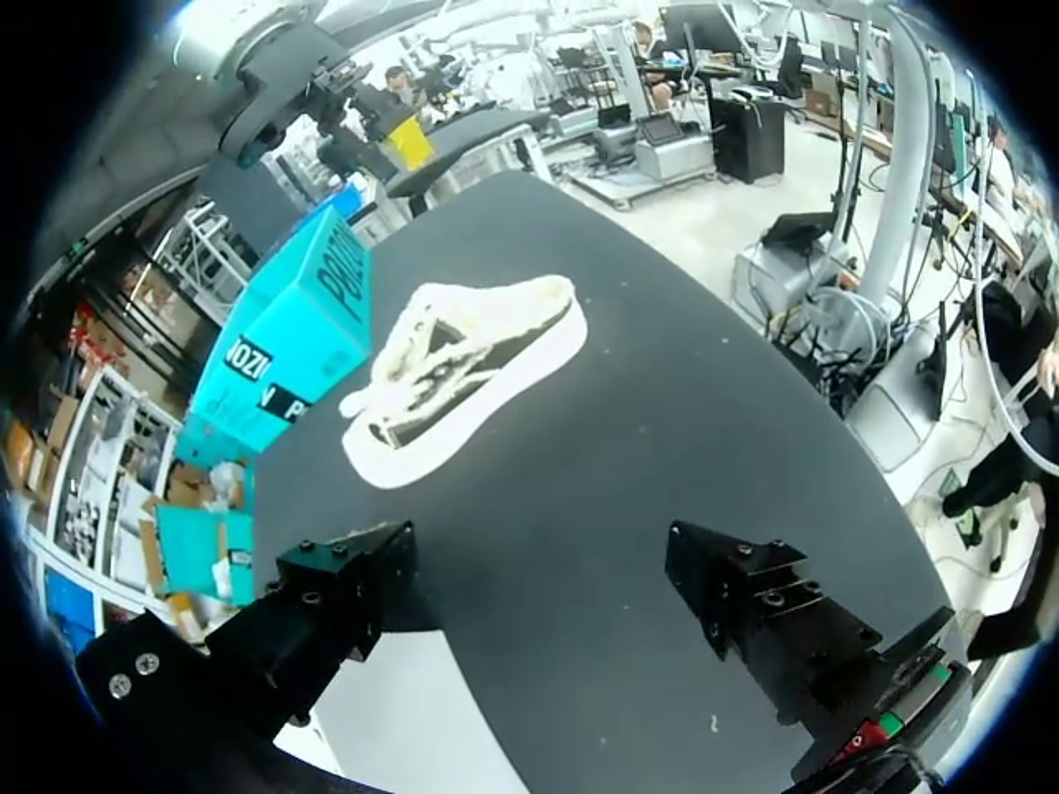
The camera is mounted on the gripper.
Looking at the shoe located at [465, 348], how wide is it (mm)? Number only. 121
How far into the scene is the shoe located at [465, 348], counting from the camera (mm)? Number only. 234
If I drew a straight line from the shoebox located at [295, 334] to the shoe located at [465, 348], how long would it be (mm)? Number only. 290
